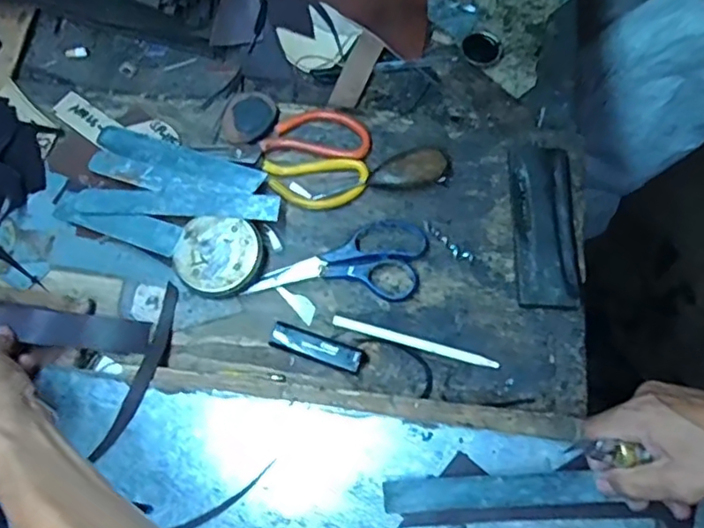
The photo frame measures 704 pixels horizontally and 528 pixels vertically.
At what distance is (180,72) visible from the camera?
0.62m

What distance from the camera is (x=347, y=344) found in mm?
518

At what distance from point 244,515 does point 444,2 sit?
535mm

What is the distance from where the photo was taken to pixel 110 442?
480 mm

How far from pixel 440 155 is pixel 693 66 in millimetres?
575

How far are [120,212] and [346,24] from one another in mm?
298

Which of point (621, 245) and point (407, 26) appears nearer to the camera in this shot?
point (407, 26)

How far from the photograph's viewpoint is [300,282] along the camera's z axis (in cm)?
53.3

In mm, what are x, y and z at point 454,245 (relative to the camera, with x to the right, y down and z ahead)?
(92, -17, 538)

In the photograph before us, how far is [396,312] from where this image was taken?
52.6 centimetres

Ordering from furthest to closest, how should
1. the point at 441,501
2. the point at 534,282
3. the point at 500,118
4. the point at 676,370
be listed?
1. the point at 676,370
2. the point at 500,118
3. the point at 534,282
4. the point at 441,501

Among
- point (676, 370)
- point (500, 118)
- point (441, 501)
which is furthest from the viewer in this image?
point (676, 370)

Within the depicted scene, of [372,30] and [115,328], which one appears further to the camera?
[372,30]

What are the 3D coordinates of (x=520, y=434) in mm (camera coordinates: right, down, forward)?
(130, 132, 465)

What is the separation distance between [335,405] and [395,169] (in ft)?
0.71

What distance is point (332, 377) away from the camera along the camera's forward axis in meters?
0.51

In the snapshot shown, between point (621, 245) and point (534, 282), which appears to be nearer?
point (534, 282)

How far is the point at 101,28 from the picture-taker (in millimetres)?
622

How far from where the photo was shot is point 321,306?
20.88 inches

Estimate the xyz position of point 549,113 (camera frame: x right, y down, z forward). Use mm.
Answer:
(195, -149, 593)

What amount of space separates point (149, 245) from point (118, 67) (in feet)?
0.71

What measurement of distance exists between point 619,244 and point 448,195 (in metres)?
1.05

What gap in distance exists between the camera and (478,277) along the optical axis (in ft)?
1.75
